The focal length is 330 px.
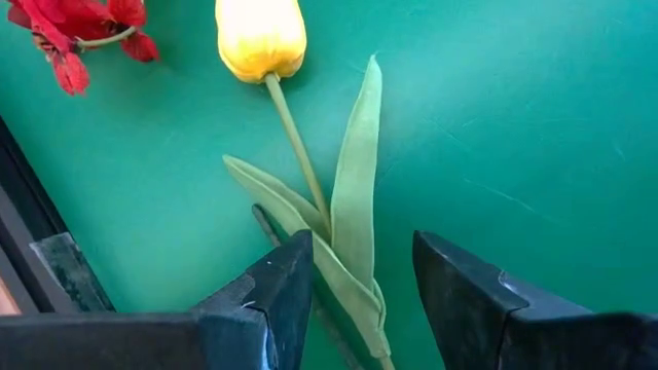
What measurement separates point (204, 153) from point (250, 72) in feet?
0.135

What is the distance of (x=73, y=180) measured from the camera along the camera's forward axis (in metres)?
0.141

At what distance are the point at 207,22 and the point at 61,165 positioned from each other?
0.289 ft

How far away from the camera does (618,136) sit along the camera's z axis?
0.134 metres

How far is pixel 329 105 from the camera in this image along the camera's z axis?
138 mm

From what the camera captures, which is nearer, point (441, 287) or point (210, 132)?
point (441, 287)

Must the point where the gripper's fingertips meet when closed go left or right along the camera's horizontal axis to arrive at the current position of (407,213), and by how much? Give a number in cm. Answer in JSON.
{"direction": "right", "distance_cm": 2.1}

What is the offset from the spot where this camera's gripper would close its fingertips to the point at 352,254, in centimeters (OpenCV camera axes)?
(-0.2, 0.7, 2.2)

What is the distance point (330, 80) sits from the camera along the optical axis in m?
0.139

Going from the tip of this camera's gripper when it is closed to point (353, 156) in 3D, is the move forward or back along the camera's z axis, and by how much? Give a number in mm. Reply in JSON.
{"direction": "forward", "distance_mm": 26}

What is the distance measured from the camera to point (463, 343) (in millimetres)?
73

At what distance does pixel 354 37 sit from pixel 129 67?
0.318ft

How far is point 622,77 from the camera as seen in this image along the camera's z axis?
134 mm

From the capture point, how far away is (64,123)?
142mm

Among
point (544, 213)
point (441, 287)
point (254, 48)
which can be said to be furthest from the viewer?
point (544, 213)

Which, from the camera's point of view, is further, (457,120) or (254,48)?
(457,120)

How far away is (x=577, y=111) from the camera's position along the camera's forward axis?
0.442ft

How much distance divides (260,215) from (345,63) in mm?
72

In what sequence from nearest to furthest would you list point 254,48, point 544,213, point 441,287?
point 441,287 < point 254,48 < point 544,213

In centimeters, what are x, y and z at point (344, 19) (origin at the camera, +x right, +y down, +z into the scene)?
(0.5, -7.1, 13.9)

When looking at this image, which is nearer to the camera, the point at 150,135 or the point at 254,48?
the point at 254,48

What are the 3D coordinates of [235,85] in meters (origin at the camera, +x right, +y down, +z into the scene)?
(-0.041, -0.043, 0.140)

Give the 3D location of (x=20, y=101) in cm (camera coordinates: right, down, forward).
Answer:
(-13.6, -3.8, 14.3)

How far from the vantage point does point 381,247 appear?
0.137m

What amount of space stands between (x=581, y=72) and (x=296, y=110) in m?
0.118

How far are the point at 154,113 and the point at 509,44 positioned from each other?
0.151 meters

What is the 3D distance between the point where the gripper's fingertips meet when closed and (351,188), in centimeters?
3.1
